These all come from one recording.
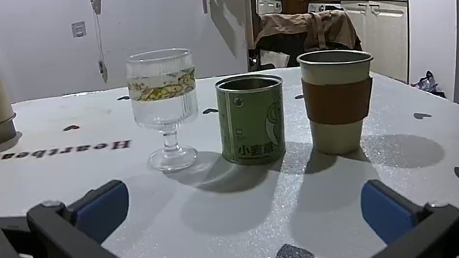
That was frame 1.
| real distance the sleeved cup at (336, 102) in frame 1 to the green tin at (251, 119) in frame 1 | 8.8 cm |
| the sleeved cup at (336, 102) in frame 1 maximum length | 11.6 cm |
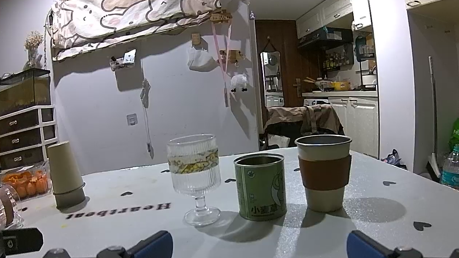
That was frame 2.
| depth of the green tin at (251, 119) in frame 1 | 36.2 cm |
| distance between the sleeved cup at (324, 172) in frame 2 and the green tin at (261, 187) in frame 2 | 8.8 cm |
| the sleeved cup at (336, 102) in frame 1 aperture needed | 7.0 cm |
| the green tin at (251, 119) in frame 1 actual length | 10.4 cm |
